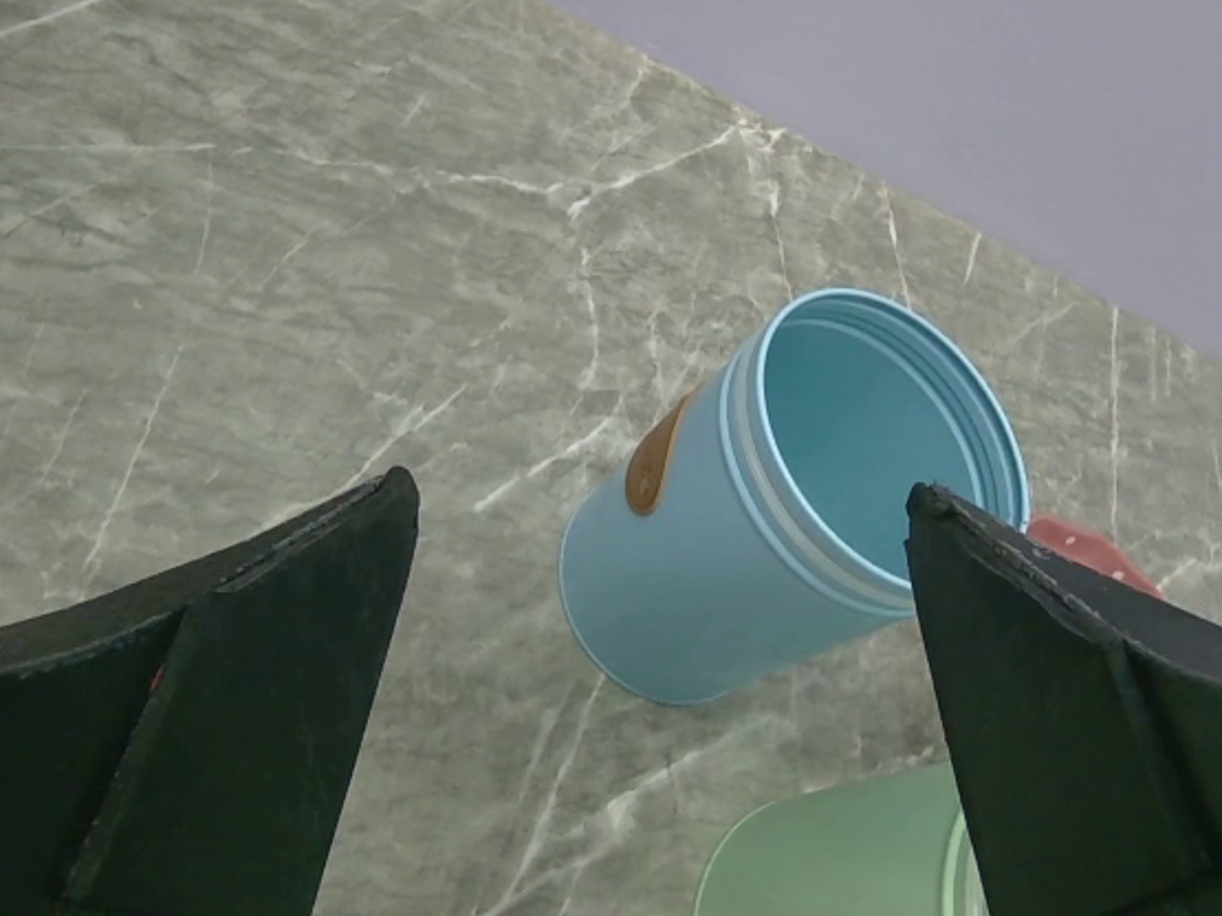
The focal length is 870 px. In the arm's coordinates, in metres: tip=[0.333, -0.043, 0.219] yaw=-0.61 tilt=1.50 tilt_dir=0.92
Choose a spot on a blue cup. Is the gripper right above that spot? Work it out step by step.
Blue cup: at (732, 555)
Where the gripper would land: (384, 738)
Offset right in the picture ~ 0.069 m
Offset up in the picture ~ 0.039 m
Picture right, in the arm's axes = (cos(yaw), sin(yaw)) = (cos(-0.61), sin(-0.61)) = (0.820, -0.573)
Picture up, in the arm's axes = (-sin(yaw), cos(yaw)) = (0.573, 0.820)
Move = offset right * picture right + offset up * picture up = 0.069 * (0.820, -0.573) + 0.039 * (0.573, 0.820) = (0.079, -0.008) m
Target = tip + move = (0.333, -0.043) + (0.079, -0.008) = (0.412, -0.051) m
Distance to move = sqrt(0.079**2 + (-0.008)**2) = 0.079 m
Lined up (within 0.02 m)? 0.079 >= 0.02, so no
